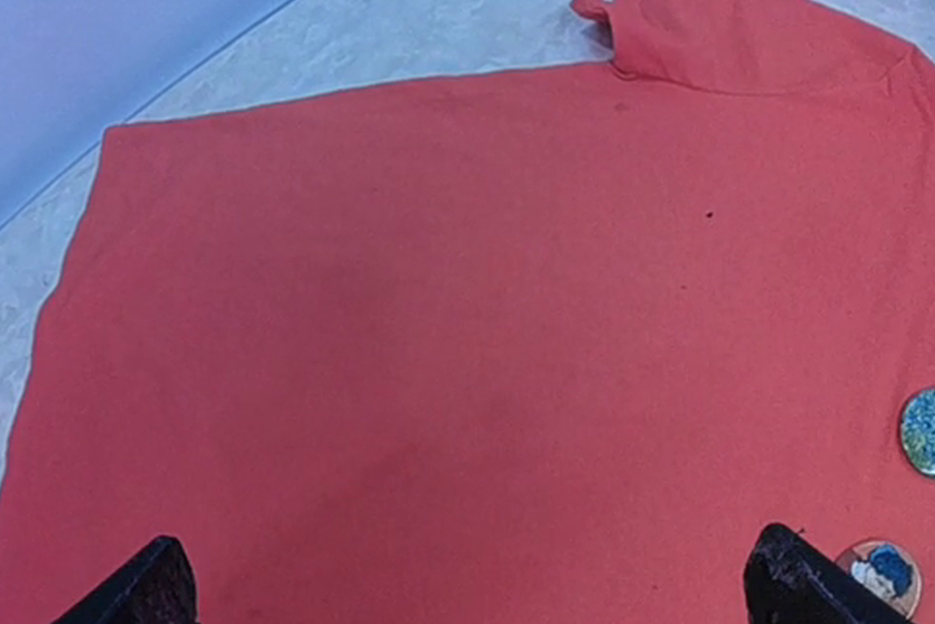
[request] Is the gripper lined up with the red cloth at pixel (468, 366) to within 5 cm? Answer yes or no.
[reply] no
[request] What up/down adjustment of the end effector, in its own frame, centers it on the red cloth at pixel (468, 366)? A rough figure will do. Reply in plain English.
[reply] Move the gripper 11 cm down.
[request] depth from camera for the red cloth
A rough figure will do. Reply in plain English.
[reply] About 32 cm.
